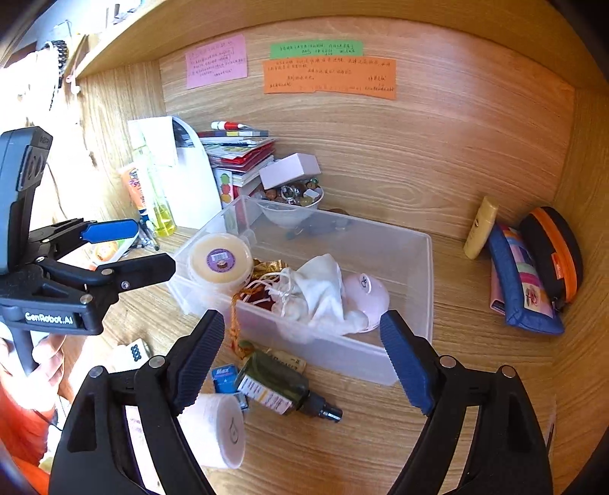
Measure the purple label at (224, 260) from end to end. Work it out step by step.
True span ≈ 2.9 cm
Endpoints: (206, 260), (235, 260)
Span in the image = 235 − 206 = 29 px
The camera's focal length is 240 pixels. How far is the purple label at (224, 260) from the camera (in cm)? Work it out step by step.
Depth = focal length × true span / span in the image = 240 × 2.9 / 29 = 24.0 cm
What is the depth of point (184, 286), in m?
0.204
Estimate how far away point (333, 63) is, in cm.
25.6
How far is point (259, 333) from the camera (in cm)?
20.7
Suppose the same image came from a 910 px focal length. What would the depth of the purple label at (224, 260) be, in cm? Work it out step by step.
Depth = focal length × true span / span in the image = 910 × 2.9 / 29 = 91.0 cm
